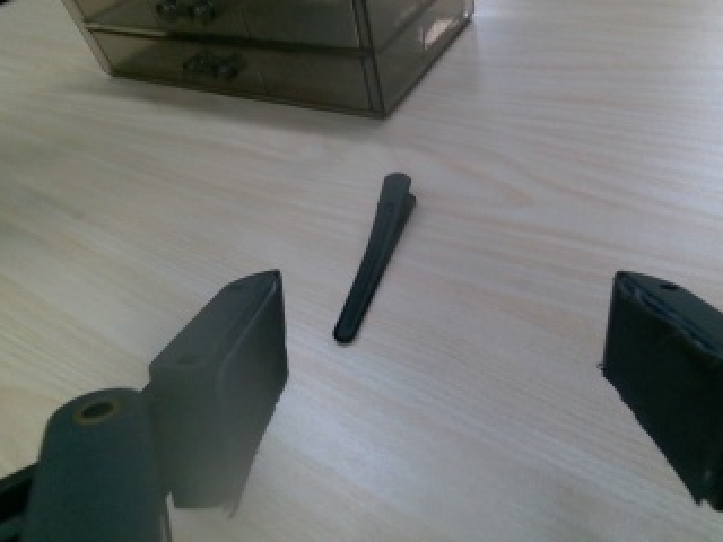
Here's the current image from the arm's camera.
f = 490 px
Measured from the camera, the closer of pixel <283, 461> and pixel <175, 215> is pixel <283, 461>.
Looking through the camera, pixel <154, 215> is about 247mm away.
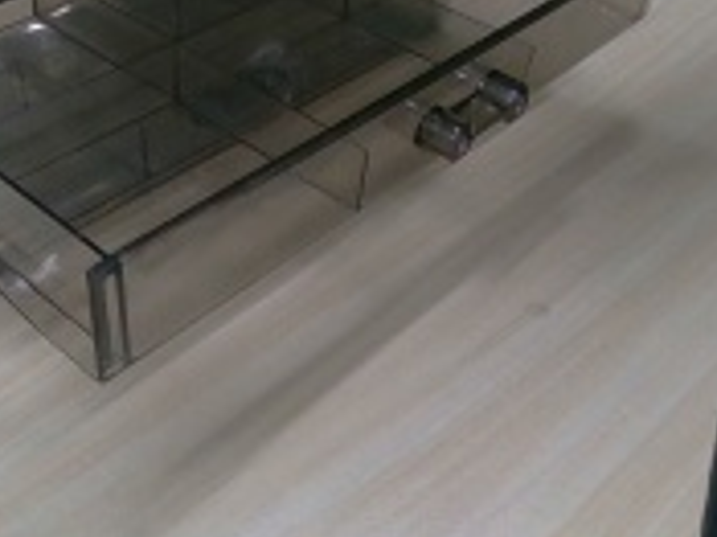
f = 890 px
Measured from the camera, the closer of pixel <706, 329> and pixel <133, 309> is pixel <133, 309>.
Looking through the camera, pixel <301, 100> is about 312mm away.
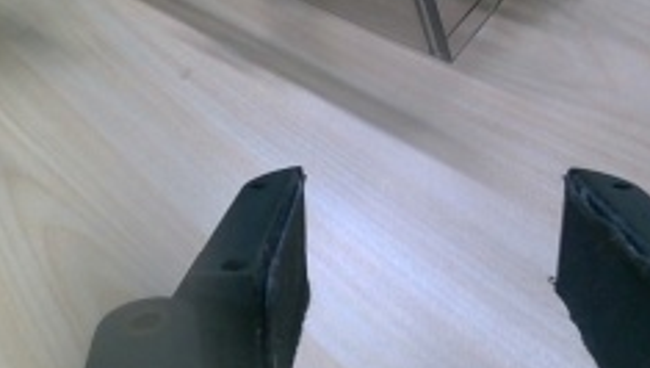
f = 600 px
Measured from the camera, the closer of pixel <601, 302> and pixel <233, 42> is pixel <601, 302>.
Looking through the camera, pixel <70, 322> is about 208mm away.
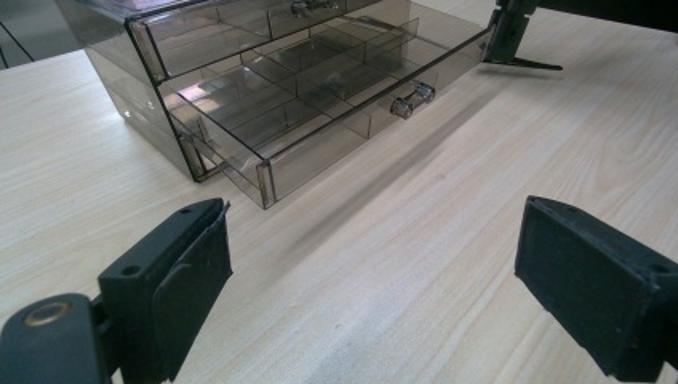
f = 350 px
Measured from the camera, the closer of pixel <450, 125> and pixel <83, 71> is pixel <450, 125>.
Looking through the camera, pixel <218, 88> is about 213mm away.
